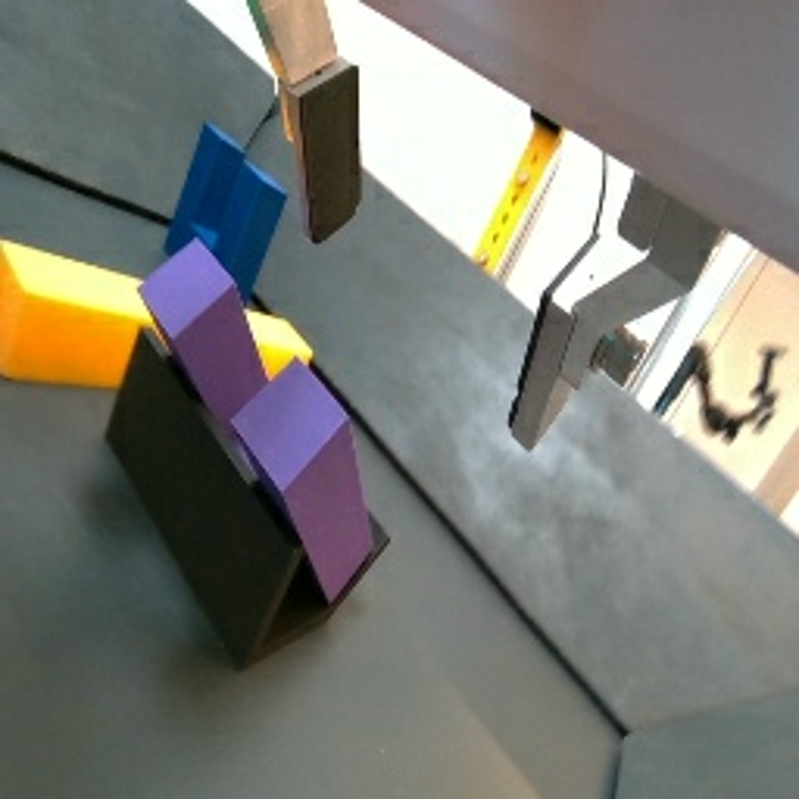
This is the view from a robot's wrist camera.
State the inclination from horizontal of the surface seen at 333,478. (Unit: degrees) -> 90 degrees
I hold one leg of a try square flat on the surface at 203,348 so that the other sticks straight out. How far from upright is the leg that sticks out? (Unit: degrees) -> 88 degrees
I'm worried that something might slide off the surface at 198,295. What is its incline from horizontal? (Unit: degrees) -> 51 degrees
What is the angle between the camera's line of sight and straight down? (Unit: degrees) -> 75 degrees
